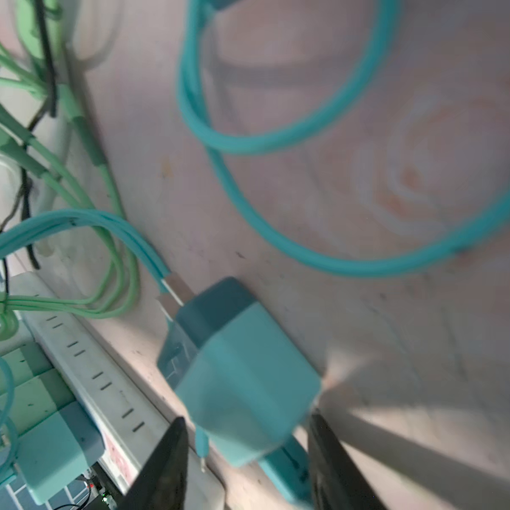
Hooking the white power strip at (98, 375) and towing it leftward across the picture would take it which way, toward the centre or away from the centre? away from the centre
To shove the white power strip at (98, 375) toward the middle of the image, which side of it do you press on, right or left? left
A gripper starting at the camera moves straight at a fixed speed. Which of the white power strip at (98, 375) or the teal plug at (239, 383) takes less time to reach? the teal plug
